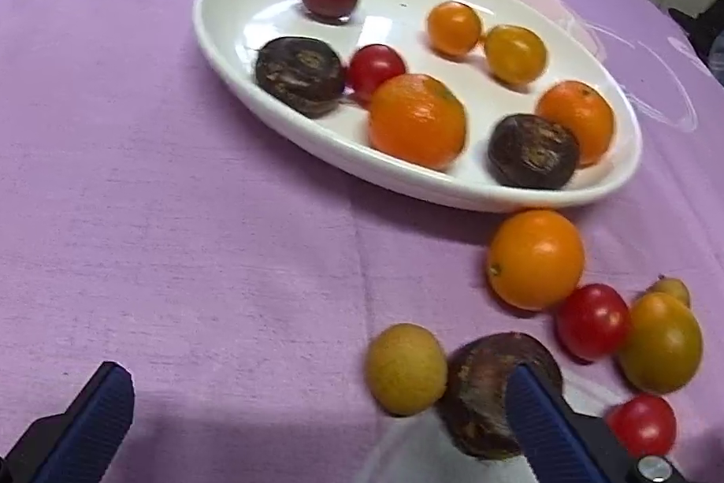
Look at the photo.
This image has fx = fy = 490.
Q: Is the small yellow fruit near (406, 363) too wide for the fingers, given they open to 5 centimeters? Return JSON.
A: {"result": false}
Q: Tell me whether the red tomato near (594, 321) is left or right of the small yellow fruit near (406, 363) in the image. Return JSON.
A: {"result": "right"}
